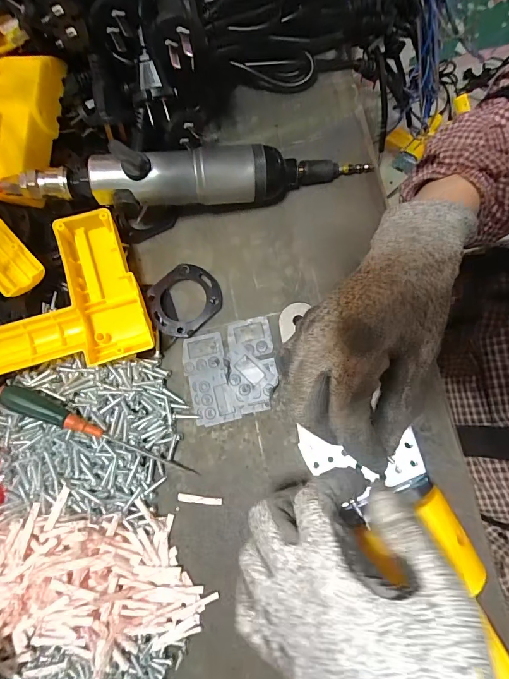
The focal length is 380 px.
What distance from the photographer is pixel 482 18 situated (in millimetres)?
1068

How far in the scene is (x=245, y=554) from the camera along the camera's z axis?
0.672 feet

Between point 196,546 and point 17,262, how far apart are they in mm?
248

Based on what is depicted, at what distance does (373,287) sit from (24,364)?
9.44 inches

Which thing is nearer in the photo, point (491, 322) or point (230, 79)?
point (230, 79)

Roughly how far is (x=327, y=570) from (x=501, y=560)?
324mm

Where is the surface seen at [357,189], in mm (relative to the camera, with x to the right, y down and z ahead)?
(84, -123, 303)

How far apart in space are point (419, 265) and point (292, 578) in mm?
175

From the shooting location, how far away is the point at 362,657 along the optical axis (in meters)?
0.149

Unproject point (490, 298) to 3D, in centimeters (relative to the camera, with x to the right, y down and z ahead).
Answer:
(25.3, -4.5, 40.7)

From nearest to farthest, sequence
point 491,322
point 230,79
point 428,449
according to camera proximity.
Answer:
point 428,449
point 230,79
point 491,322

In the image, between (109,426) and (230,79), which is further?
(230,79)

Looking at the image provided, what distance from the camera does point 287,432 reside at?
0.277 metres

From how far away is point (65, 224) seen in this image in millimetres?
286

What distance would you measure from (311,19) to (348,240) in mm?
177

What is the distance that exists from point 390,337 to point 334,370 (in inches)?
1.34

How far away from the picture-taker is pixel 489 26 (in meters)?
1.053

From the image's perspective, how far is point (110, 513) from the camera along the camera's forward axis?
273 millimetres

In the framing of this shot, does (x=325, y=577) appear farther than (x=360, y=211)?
No

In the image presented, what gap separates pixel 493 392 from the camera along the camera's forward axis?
1.232 feet

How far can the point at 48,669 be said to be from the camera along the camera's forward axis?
0.835 ft

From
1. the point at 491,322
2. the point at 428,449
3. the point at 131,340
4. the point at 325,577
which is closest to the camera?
the point at 325,577

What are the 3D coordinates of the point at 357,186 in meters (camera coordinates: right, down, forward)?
(0.084, -0.125, 0.303)
